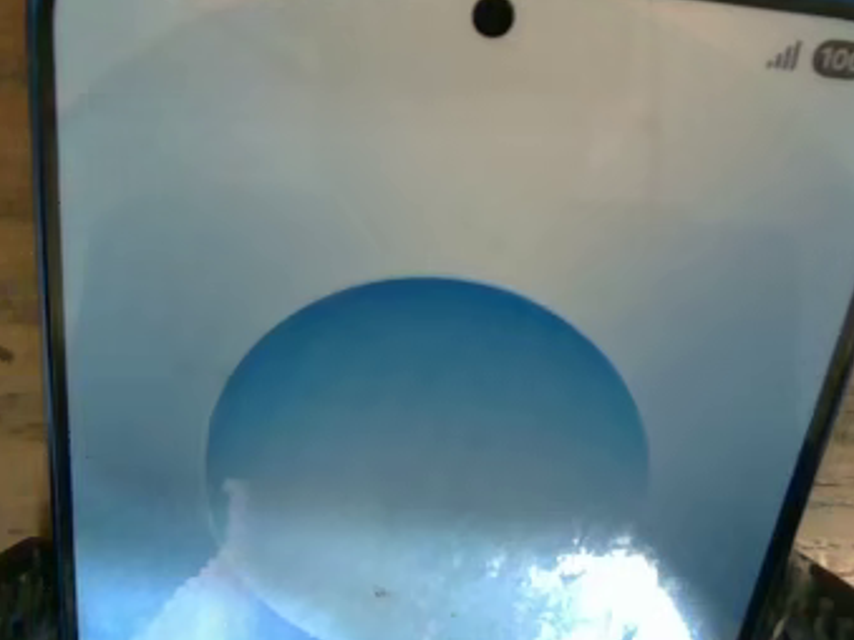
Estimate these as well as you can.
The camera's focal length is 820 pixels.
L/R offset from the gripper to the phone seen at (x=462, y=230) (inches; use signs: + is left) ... -0.2
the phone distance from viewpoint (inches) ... 2.9
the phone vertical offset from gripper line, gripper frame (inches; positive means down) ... -1.8
